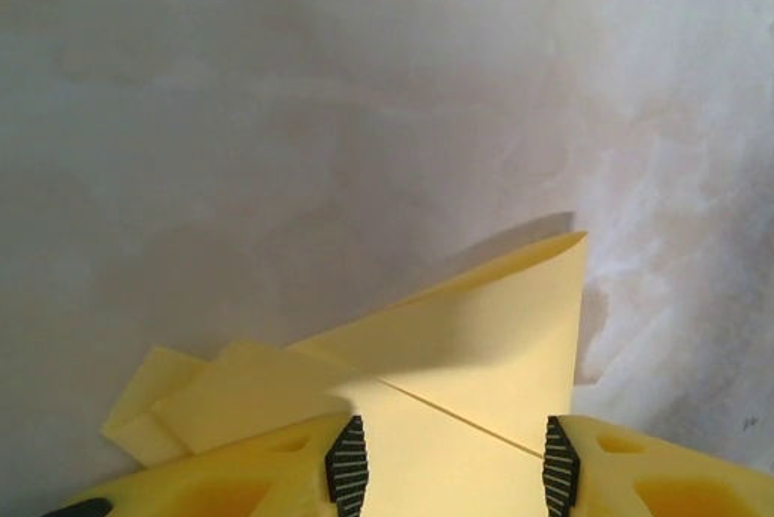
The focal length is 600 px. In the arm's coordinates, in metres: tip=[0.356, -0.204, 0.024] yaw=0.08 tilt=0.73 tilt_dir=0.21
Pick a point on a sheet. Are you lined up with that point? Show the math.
Sheet: at (479, 341)
Spot straight below the gripper: (413, 411)
Offset right in the picture ≈ 0.016 m
Offset up in the picture ≈ 0.008 m
Picture right, in the arm's axes = (cos(yaw), sin(yaw)) = (cos(0.08), sin(0.08)) = (0.997, 0.080)
Picture up, in the arm's axes = (-sin(yaw), cos(yaw)) = (-0.080, 0.997)
Move = offset right × picture right + offset up × picture up = 0.016 × (0.997, 0.080) + 0.008 × (-0.080, 0.997) = (0.015, 0.009) m
New position = tip + move = (0.356, -0.204) + (0.015, 0.009) = (0.371, -0.195) m
Distance to move = √(0.015² + 0.009²) = 0.017 m
Lined up (within 0.02 m)? 0.017 < 0.02, so yes
